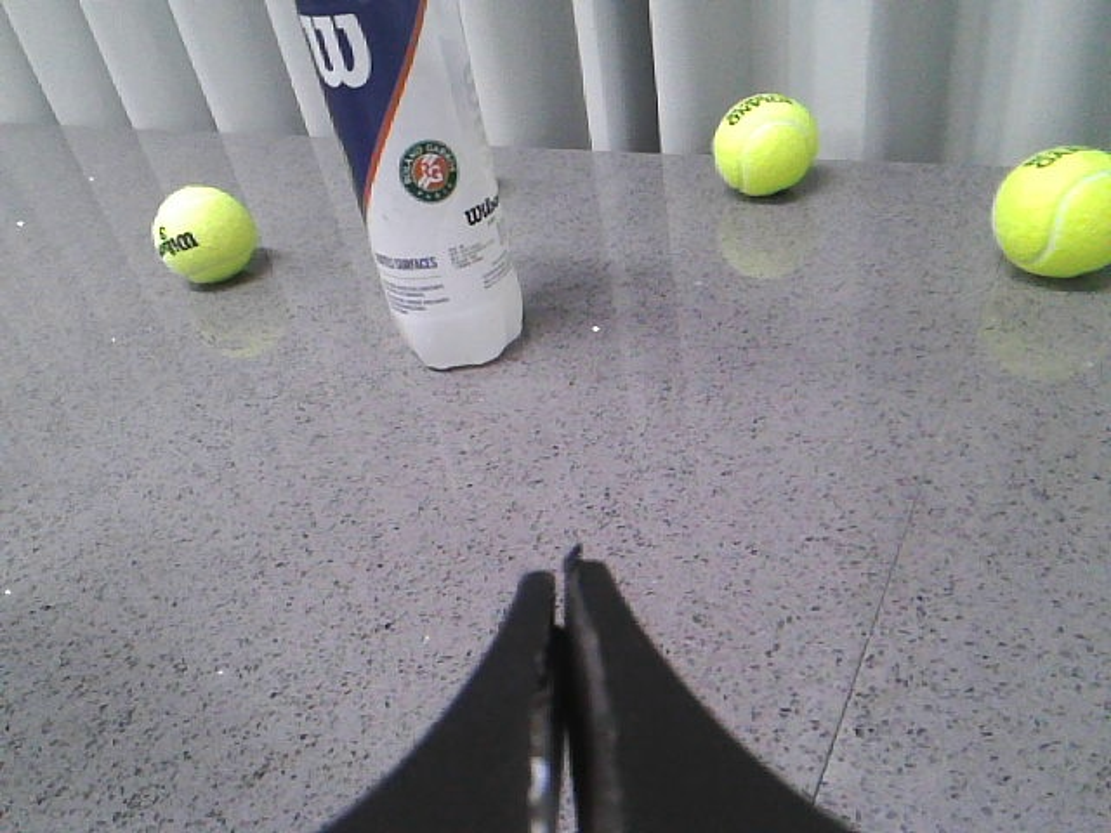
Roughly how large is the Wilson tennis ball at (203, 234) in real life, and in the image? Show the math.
Physical size ≈ 6.5 cm
Opposite edges: (181, 275), (226, 193)
Apparent size = √((226 - 181)² + (275 - 193)²) = 94 px
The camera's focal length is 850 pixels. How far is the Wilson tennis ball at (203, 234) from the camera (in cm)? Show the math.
Depth = focal length · physical size / apparent size = 850 · 6.5 / 94 = 58.8 cm
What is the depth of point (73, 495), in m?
0.43
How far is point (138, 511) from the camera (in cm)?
40.7
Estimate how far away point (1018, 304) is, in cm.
42.5
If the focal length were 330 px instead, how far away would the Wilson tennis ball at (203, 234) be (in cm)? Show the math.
Depth = focal length · physical size / apparent size = 330 · 6.5 / 94 = 22.8 cm
